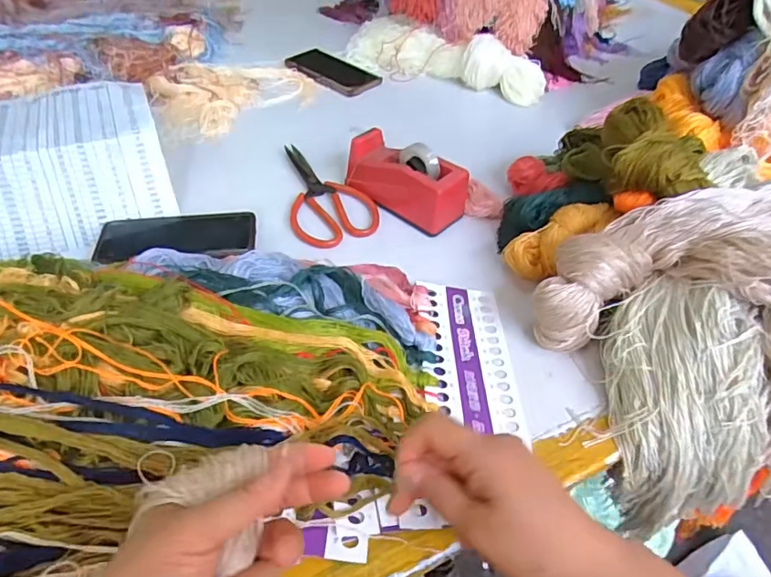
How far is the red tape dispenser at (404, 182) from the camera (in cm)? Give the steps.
Endpoints: (348, 153), (464, 211)
True size ~ 15.5 cm
Size in pixels = sqrt((464 - 348)**2 + (211 - 153)**2) = 130 px
Focal length ~ 530 px
Depth = focal length * true size / size in pixels = 530 * 15.5 / 130 = 63.2 cm
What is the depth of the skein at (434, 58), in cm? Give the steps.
Endpoints: (348, 40), (546, 81)
True size ~ 33.8 cm
Size in pixels = sqrt((546 - 348)**2 + (81 - 40)**2) = 202 px
Depth = focal length * true size / size in pixels = 530 * 33.8 / 202 = 88.7 cm
